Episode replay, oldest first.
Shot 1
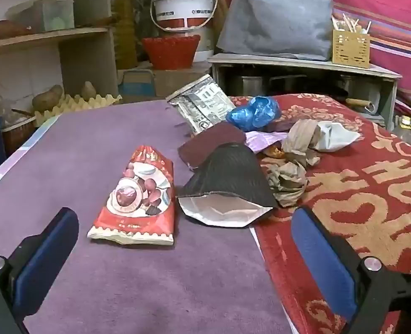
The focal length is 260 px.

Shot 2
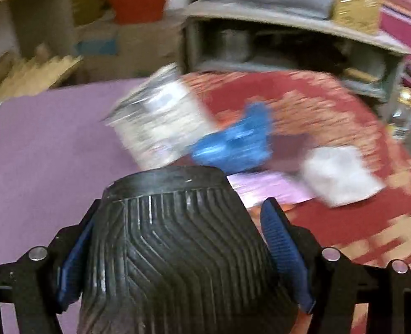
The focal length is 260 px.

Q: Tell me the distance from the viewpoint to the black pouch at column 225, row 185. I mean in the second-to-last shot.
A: I'd estimate 9.2 in.
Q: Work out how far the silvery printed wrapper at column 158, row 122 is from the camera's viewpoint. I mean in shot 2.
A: Depth: 10.3 in.
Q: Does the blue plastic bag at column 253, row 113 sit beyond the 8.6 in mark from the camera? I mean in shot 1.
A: yes
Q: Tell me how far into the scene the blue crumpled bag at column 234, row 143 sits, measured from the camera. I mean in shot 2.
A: Depth: 8.9 in.
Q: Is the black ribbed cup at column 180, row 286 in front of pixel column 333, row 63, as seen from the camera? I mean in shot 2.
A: yes
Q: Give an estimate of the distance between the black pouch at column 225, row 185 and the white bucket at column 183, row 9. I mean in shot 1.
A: roughly 39.1 in
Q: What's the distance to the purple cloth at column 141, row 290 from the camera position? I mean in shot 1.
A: Roughly 6.8 in from the viewpoint.
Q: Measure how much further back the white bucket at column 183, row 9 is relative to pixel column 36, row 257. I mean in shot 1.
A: 34.7 in, approximately.
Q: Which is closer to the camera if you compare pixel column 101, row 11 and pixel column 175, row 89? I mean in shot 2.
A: The closer one is pixel column 175, row 89.
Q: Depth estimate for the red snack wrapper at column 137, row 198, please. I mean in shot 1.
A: Maybe 9.3 in.
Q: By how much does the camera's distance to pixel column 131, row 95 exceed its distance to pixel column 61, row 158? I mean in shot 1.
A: 21.3 in more distance.
